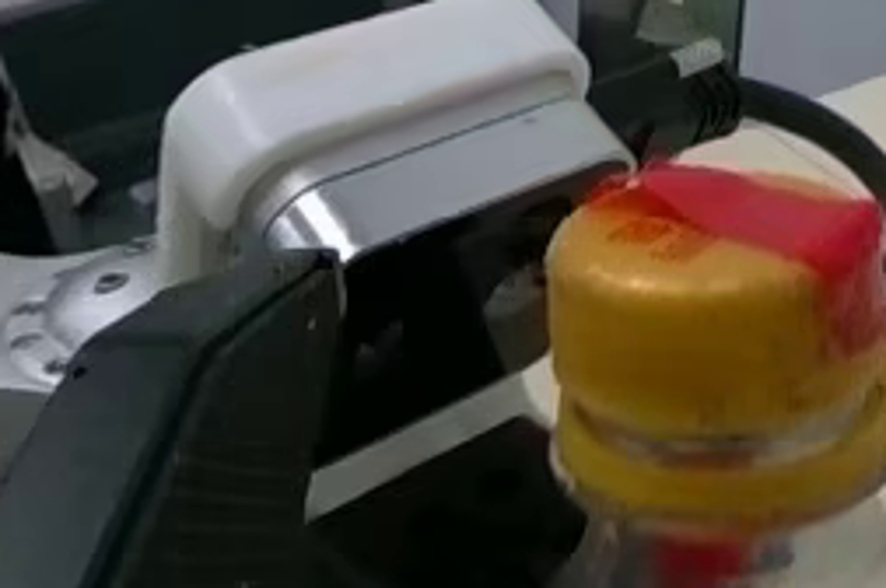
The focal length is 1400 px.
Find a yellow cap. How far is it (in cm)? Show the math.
Location: (716, 299)
Edge pixels: (716, 173), (733, 523)
Apparent span = √((733 − 716)² + (523 − 173)²) = 350 px
Physical span ≈ 2.5 cm
Depth = focal length × physical span ÷ apparent span = 1400 × 2.5 ÷ 350 = 10.0 cm
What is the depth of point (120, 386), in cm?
7.6
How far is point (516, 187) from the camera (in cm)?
13.7
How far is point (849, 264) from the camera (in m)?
0.096
